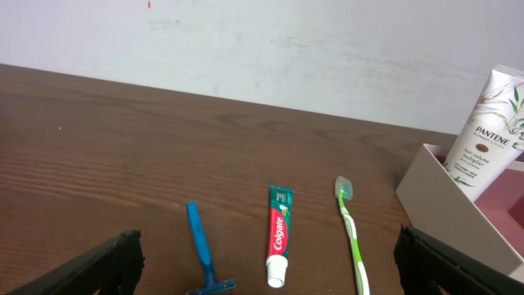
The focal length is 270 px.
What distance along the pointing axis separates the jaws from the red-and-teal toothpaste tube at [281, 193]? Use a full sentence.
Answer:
Along where the gripper points, the separation between its tips and the red-and-teal toothpaste tube at [281, 193] is 21.9 centimetres.
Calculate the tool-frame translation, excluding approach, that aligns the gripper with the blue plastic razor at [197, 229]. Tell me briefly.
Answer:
You'd move 7.0 centimetres to the left and 12.9 centimetres down.
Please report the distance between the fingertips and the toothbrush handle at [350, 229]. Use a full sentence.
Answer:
The separation between the fingertips and the toothbrush handle at [350, 229] measures 26.0 centimetres.
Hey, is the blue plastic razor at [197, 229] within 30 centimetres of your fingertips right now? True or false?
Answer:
true
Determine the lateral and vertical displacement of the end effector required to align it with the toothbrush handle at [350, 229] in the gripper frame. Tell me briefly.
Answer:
Move 10.5 centimetres to the right and 15.9 centimetres down.
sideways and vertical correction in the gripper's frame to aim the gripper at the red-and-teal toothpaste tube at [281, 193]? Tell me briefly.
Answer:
Move 2.3 centimetres to the right and 13.7 centimetres down.
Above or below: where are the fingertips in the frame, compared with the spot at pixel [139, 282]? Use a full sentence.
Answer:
In the frame, the fingertips are above the spot at pixel [139, 282].
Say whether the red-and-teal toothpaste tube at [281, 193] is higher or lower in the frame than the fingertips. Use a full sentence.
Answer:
The red-and-teal toothpaste tube at [281, 193] is higher in the frame.
